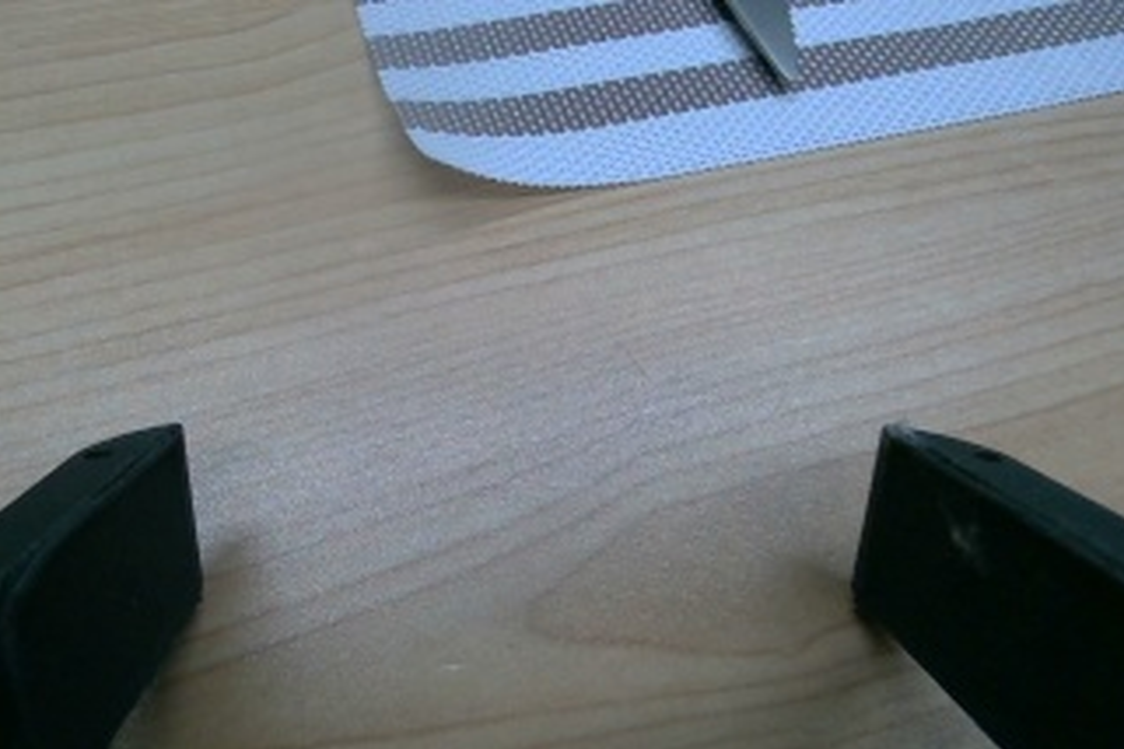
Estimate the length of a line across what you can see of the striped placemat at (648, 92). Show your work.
True size: about 13.6 cm
Endpoints: (386, 92), (1111, 92)
Size in the image = 1111 - 386 = 725 px
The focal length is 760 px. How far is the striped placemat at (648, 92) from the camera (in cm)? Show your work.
Depth = focal length * true size / size in the image = 760 * 13.6 / 725 = 14.3 cm
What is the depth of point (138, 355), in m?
0.117
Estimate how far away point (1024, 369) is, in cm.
11.6
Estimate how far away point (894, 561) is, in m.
0.082
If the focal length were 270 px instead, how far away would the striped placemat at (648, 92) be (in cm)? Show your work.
Depth = focal length * true size / size in the image = 270 * 13.6 / 725 = 5.1 cm
